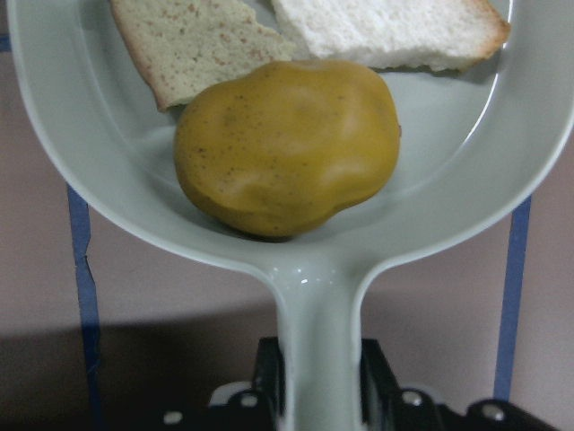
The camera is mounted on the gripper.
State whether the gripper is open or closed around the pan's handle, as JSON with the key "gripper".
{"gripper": "closed"}
Estimate the real-world distance between the spot at <542, 307> and the spot at <407, 116>. (Unit: meters) Leave out the unit.
0.141
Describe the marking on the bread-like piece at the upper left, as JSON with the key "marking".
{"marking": "brown speckles"}
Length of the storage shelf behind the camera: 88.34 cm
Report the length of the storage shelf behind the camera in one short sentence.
The storage shelf is 88.34 cm long.
Find the distance between the spot at <414, 344> and the pan at <73, 135>. (Unit: meters) Leave out the unit.
0.205
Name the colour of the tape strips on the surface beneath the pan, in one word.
Blue
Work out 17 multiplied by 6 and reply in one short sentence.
17 multiplied by 6 is 102.
